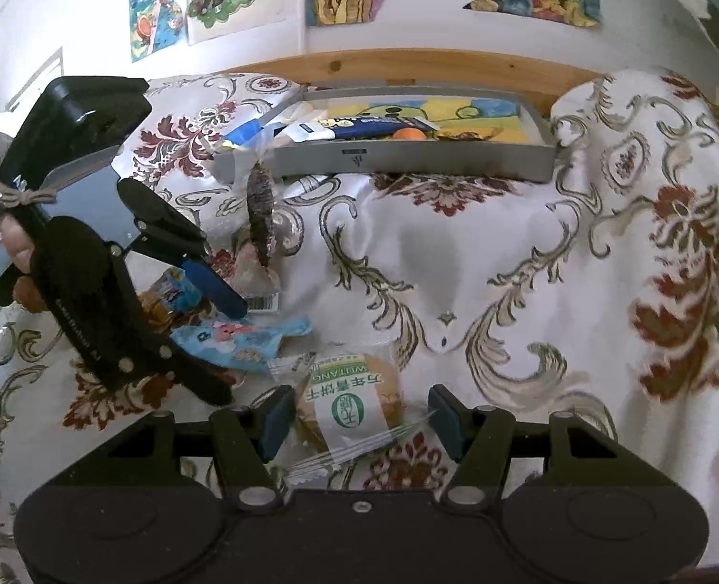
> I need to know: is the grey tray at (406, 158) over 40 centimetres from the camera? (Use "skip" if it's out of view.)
No
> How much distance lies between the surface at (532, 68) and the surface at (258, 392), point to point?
It's about 53.5 centimetres.
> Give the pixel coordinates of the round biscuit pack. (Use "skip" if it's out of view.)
(353, 403)
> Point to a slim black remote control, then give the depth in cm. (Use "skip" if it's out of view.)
skip
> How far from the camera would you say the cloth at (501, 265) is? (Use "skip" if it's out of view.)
Looks like 22.4 centimetres.
